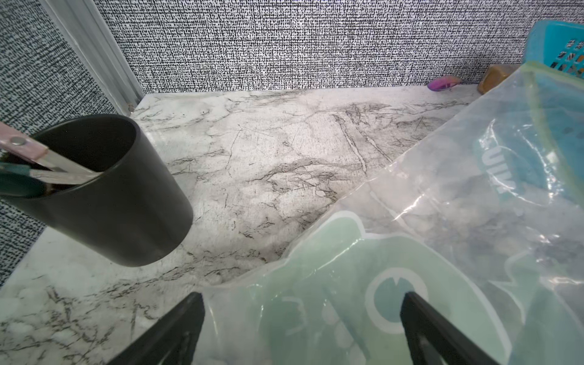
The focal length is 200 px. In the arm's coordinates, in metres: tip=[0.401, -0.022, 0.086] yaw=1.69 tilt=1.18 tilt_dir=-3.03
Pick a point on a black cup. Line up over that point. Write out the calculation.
Black cup: at (126, 213)
Where the gripper would land: (296, 329)
Error right in the image ≈ -0.121 m
Error up in the image ≈ 0.057 m
Image right, in the arm's axes = (cos(yaw), sin(yaw)) = (cos(1.69), sin(1.69)) = (-0.119, 0.993)
Image up, in the arm's axes = (-sin(yaw), cos(yaw)) = (-0.993, -0.119)
Move = error right × image right + error up × image up = -0.121 × (-0.119, 0.993) + 0.057 × (-0.993, -0.119) = (-0.042, -0.127) m
Target = tip + move = (0.401, -0.022) + (-0.042, -0.127) = (0.359, -0.149) m
Length of the move = √((-0.042)² + (-0.127)²) = 0.134 m
Lined up to begin with (within 0.02 m)? 0.134 ≥ 0.02, so no
